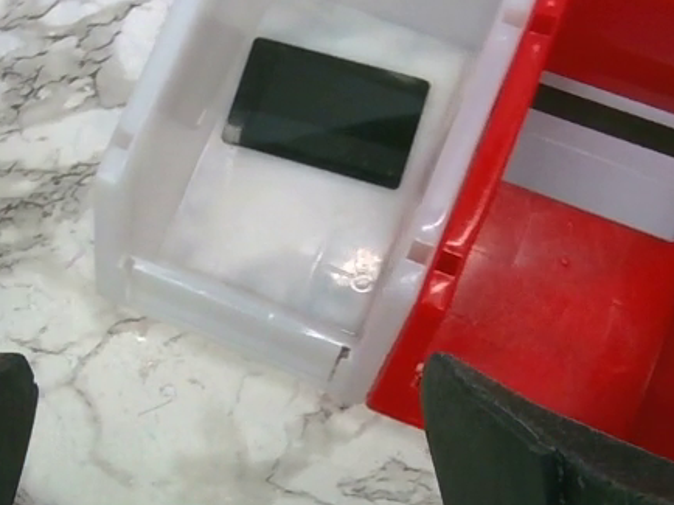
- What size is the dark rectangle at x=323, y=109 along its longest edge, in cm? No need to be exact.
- It comes to about 8 cm.
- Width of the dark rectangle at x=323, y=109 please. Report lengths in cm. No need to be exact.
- 5 cm
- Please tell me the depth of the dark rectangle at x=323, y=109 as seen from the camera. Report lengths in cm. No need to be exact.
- Looks like 31 cm.
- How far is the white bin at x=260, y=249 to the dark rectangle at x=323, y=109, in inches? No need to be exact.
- Somewhere around 3 in.
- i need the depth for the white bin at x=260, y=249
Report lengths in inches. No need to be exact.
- Its depth is about 12 in.
